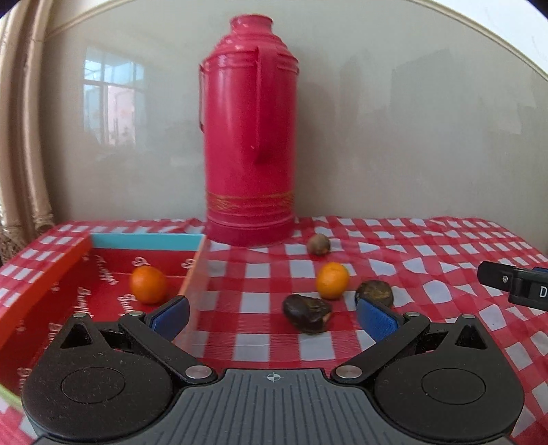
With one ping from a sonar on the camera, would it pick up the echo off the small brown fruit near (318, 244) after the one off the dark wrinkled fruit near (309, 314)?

Yes

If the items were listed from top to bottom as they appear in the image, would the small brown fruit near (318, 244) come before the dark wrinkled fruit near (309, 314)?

Yes

